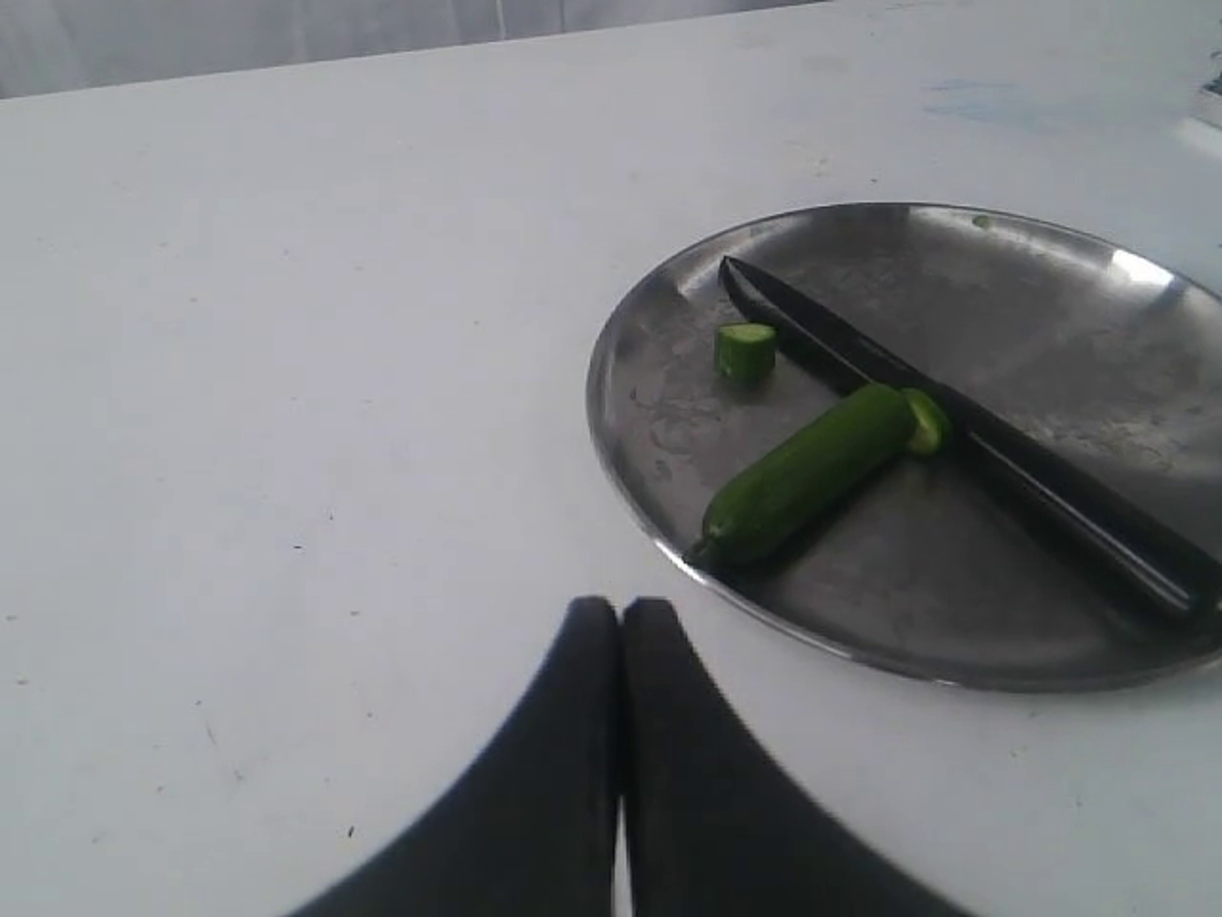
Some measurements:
Query: Which way must the camera pan, left or right, for the plate @ (x=1079, y=339) to leave the frame without ever passing the middle?
Result: Left.
Query: Does the left half of the photo contain less or more of the plate @ (x=1079, y=339) than the right half?
Result: Less.
